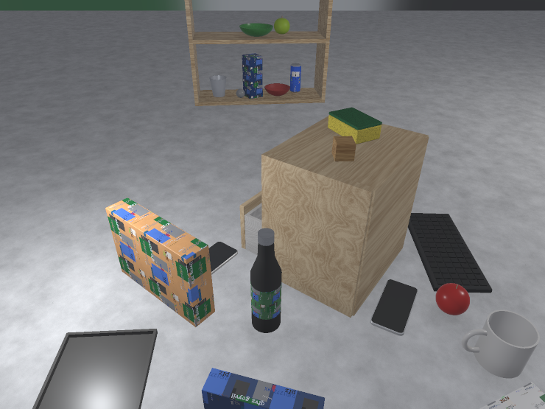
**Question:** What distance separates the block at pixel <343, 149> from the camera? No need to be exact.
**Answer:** Close to 30 inches.

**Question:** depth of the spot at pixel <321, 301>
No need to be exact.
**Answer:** 35 inches.

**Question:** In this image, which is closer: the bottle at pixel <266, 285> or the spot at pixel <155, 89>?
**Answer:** I'd say the bottle at pixel <266, 285>.

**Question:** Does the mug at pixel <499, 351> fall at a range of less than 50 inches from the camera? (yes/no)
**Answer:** Yes.

